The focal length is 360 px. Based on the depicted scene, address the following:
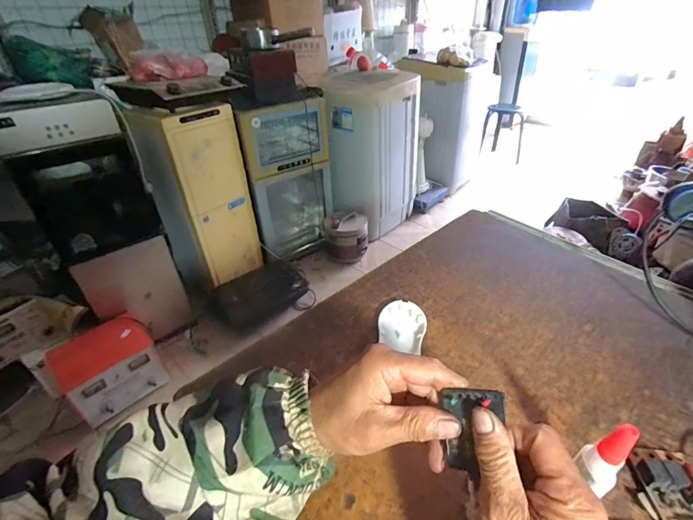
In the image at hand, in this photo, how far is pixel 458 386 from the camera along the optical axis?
271mm

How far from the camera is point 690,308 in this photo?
19.39 inches

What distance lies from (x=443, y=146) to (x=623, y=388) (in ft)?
7.35

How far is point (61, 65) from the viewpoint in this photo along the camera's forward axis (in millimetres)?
1229

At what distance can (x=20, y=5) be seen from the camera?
1.05m

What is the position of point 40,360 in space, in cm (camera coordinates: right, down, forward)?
(-101.2, 33.2, 127.0)

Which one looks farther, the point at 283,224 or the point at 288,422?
the point at 283,224

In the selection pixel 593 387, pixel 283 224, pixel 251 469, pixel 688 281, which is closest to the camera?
pixel 251 469

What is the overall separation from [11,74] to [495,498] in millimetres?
1618

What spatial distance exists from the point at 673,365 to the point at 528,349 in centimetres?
17.0

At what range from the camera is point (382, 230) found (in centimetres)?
211.2

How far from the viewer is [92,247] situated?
1256mm

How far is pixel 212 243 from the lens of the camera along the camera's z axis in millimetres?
1556

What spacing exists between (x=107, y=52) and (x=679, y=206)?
175.9cm

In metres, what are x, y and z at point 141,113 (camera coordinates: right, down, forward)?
(-0.618, -0.447, 1.123)

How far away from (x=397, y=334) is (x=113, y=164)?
1117mm

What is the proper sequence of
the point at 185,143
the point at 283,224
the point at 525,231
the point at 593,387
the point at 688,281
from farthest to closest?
the point at 283,224, the point at 688,281, the point at 185,143, the point at 525,231, the point at 593,387

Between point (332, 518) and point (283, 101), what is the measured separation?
1.52m

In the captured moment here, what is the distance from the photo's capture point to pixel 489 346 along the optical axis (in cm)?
44.6

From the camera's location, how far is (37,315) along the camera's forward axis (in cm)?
121.6

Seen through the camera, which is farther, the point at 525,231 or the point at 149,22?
the point at 149,22

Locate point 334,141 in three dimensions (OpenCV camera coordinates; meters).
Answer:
(-0.056, -0.585, 1.769)

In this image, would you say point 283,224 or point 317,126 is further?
point 283,224
